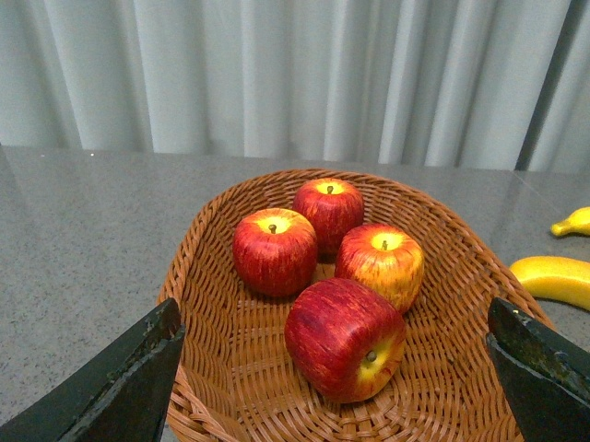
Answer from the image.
Operator: The wicker basket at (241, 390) is how far from the camera? Tell me briefly.
Robot: Roughly 0.234 m.
Operator: how far ahead along the gripper direction is the banana at (558, 278)
Tell me briefly.
Robot: 0.182 m ahead.
Operator: Please report the left/right offset of the wicker basket from the gripper. Answer in a sentence.
Robot: I'd say 0.043 m to the left.
